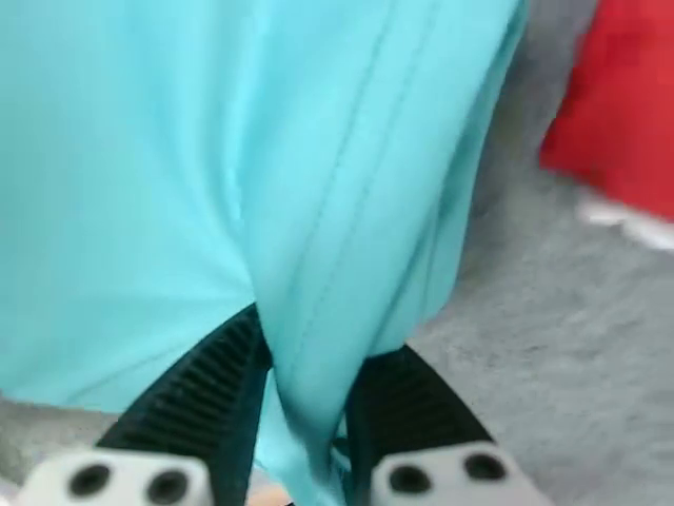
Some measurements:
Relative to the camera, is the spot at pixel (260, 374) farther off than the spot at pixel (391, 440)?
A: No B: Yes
B
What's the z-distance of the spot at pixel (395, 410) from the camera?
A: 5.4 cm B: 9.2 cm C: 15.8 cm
B
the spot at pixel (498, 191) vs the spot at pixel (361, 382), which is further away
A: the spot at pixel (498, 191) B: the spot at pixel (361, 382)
A
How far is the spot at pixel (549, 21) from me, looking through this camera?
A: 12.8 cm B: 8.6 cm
A
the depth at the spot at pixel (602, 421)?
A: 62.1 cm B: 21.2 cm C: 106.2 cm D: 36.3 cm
B
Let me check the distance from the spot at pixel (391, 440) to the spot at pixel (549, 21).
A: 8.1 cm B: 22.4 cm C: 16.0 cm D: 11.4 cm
D
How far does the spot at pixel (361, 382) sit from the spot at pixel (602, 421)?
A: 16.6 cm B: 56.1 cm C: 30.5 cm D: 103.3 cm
A
